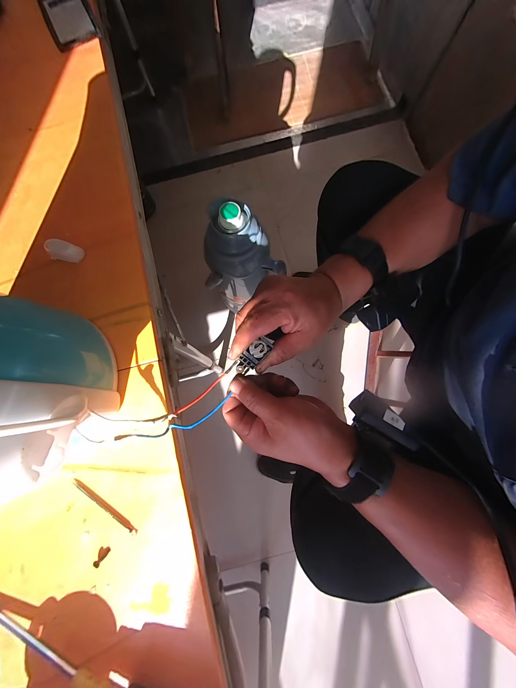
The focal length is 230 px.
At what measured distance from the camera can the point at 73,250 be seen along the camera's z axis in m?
0.254

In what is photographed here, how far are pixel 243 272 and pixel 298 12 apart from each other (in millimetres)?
1399

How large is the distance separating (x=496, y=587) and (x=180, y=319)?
2.583ft

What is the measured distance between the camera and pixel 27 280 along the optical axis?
0.861 ft

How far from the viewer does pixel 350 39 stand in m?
0.982

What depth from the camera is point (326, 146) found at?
907mm

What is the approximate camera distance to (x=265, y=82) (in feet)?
3.221

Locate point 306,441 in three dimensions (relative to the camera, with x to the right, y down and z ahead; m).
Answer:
(0.044, 0.090, 0.215)

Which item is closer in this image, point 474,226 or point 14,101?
point 474,226

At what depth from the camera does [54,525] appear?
0.215m

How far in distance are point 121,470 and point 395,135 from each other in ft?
4.313

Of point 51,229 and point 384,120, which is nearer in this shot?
point 51,229

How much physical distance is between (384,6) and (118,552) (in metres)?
1.510

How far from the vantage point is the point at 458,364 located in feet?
0.854

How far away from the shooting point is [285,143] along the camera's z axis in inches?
35.91

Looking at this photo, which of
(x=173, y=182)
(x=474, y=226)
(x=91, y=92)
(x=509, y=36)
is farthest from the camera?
(x=173, y=182)

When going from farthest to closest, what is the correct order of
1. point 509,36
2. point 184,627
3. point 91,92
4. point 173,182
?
point 173,182
point 509,36
point 91,92
point 184,627

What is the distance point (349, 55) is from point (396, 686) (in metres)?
2.169

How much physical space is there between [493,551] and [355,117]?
4.221 feet

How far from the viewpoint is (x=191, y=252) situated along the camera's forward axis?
0.873m

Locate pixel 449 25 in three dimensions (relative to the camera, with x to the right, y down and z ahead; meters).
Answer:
(0.534, -0.888, 0.652)

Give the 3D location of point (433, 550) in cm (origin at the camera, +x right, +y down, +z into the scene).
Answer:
(15.4, 18.1, 20.6)

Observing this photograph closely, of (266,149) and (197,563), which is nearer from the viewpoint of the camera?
(197,563)
